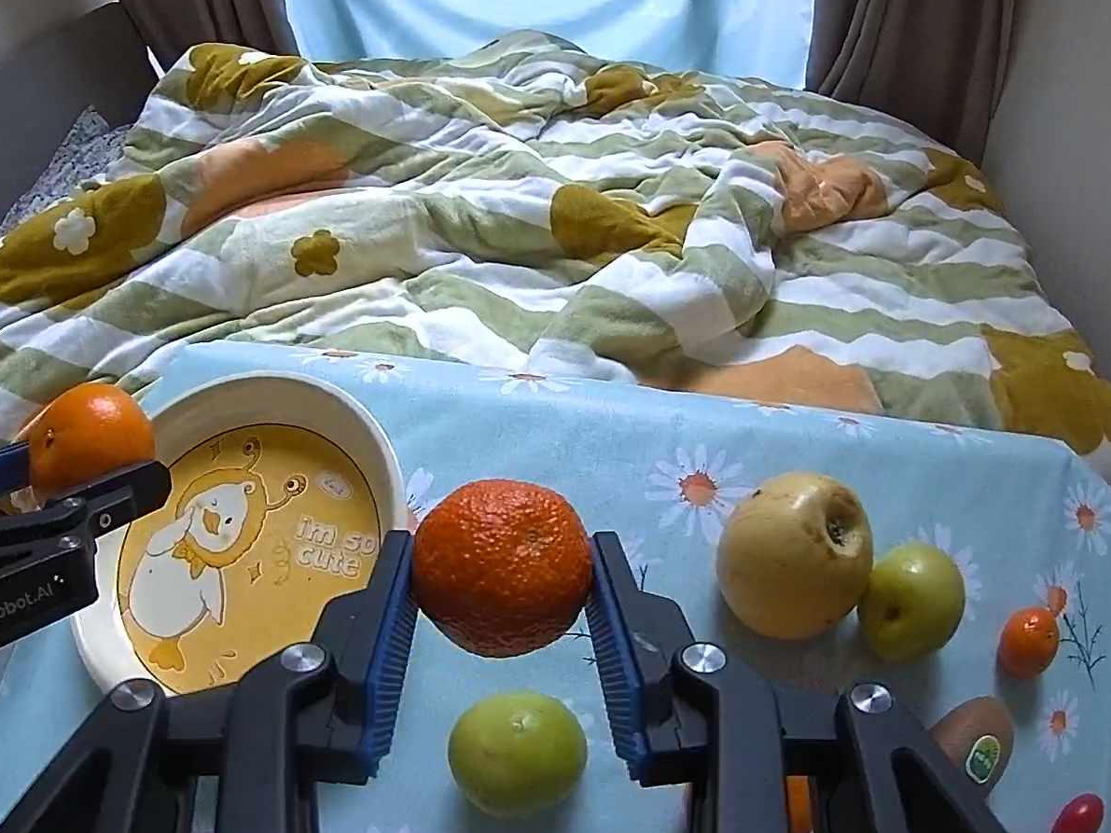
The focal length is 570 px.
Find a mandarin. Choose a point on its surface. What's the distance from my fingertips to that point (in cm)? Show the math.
Where the fingertips would meet: pixel (501, 564), depth: about 12.9 cm
Mandarin: pixel (503, 566), depth: about 10.0 cm
Ahead = object depth - fingertip depth = 10.0 - 12.9 = -2.9 cm
Right of the fingertips: about 0.0 cm
Down from the fingertips: about -0.8 cm
Distance = sqrt(ahead^2 + right^2 + down^2) = sqrt((-2.9)^2 + 0.0^2 + (-0.8)^2) = 3.0 cm
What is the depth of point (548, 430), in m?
0.305
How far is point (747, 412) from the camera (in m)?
0.302
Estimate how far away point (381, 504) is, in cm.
27.0
